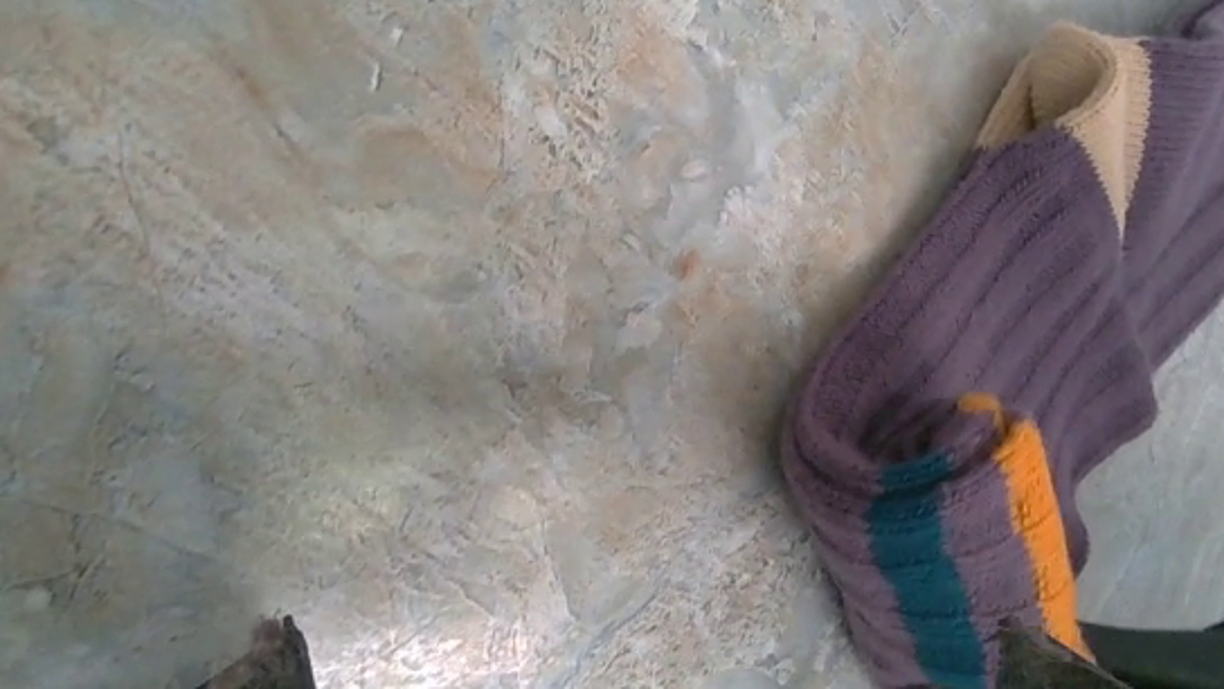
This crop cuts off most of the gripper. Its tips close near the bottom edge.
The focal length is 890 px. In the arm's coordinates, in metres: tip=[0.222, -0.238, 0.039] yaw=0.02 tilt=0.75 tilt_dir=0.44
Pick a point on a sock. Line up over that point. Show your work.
Sock: at (1137, 165)
Where the gripper would land: (500, 587)
Gap right in the picture ≈ 0.144 m
Gap up in the picture ≈ 0.057 m
Picture right, in the arm's axes = (cos(yaw), sin(yaw)) = (cos(0.02), sin(0.02)) = (1.000, 0.020)
Picture up, in the arm's axes = (-sin(yaw), cos(yaw)) = (-0.020, 1.000)
Move = gap right * picture right + gap up * picture up = 0.144 * (1.000, 0.020) + 0.057 * (-0.020, 1.000) = (0.143, 0.060) m
Goal = tip + move = (0.222, -0.238) + (0.143, 0.060) = (0.365, -0.178) m
Length of the move = sqrt(0.143^2 + 0.060^2) = 0.155 m
Already lined up (within 0.02 m)? 0.155 >= 0.02, so no
